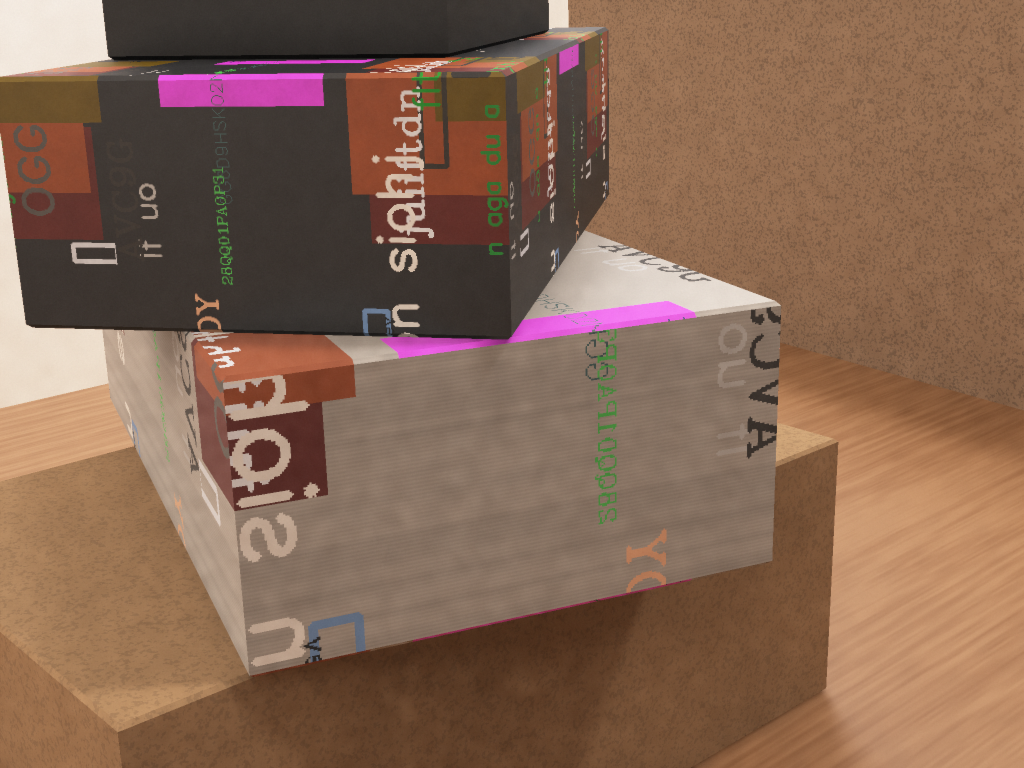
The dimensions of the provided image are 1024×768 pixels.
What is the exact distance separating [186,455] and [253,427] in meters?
0.05

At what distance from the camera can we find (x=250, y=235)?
0.744 feet

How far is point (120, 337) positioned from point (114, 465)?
31 mm

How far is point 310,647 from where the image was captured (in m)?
0.23

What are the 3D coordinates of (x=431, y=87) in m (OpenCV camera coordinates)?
(-0.013, -0.047, 0.214)

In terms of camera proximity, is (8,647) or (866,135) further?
(866,135)

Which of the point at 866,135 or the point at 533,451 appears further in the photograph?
the point at 866,135

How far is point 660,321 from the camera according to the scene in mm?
237

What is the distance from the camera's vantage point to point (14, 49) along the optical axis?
2.62 m

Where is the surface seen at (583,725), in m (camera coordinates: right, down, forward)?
(0.015, 0.072, 0.286)

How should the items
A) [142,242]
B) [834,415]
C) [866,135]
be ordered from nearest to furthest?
[142,242], [834,415], [866,135]

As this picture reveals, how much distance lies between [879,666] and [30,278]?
0.24m

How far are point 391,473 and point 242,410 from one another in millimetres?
28

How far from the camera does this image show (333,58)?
0.821 ft

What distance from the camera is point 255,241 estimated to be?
0.745ft

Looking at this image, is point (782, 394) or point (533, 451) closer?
point (533, 451)

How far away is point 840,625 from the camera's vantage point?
0.38 meters

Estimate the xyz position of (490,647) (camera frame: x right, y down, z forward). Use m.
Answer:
(-0.004, 0.051, 0.262)

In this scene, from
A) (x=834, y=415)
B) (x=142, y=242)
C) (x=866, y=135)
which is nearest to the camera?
(x=142, y=242)

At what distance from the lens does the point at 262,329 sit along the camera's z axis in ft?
0.76

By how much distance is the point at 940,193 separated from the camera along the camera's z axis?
56.9 cm

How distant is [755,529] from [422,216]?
0.293ft

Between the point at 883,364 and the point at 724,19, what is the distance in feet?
0.60
